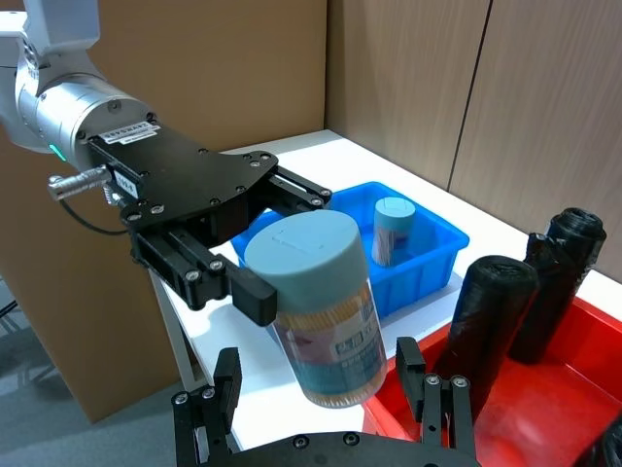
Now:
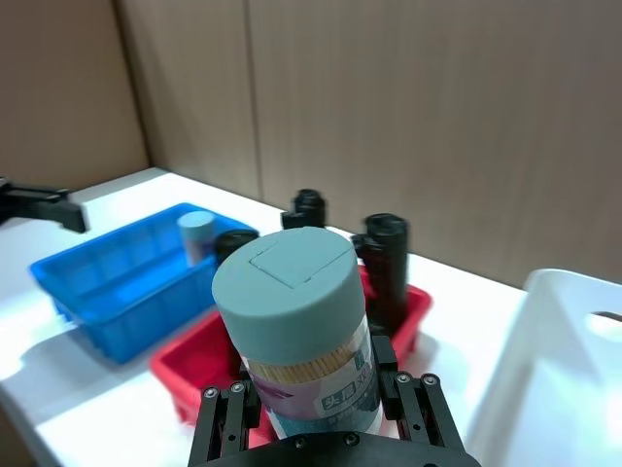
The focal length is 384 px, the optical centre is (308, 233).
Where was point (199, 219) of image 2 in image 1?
[400, 208]
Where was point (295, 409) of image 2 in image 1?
on the gripper
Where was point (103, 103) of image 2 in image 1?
[296, 58]
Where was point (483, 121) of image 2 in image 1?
out of view
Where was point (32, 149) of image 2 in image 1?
[227, 98]
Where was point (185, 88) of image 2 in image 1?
[388, 49]
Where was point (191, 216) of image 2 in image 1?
[390, 203]
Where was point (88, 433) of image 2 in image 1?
[270, 429]
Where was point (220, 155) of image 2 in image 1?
[410, 130]
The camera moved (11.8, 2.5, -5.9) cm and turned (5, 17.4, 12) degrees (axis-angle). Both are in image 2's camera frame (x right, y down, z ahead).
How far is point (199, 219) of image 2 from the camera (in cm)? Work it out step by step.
In image 1: (400, 208)
Lens distortion: small
Without the rotation = (400, 208) rotated by (-5, -17.4, -12) degrees = (279, 236)
Disparity in x = 279 − 199 = 80 px
Pixels from centre = 279 − 308 = -29 px
Depth = (focal length × move right − pixels from centre × move ahead) / disparity = (384 × 11.8 − (-29) × (-5.9)) / 80 = (4531.2 − 171.1) / 80 = 4360.1 / 80 = 54.5 cm
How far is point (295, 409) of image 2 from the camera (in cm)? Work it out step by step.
In image 1: it moves with the camera, so can't triangulate
Depth by eye ≈ 12.2 cm
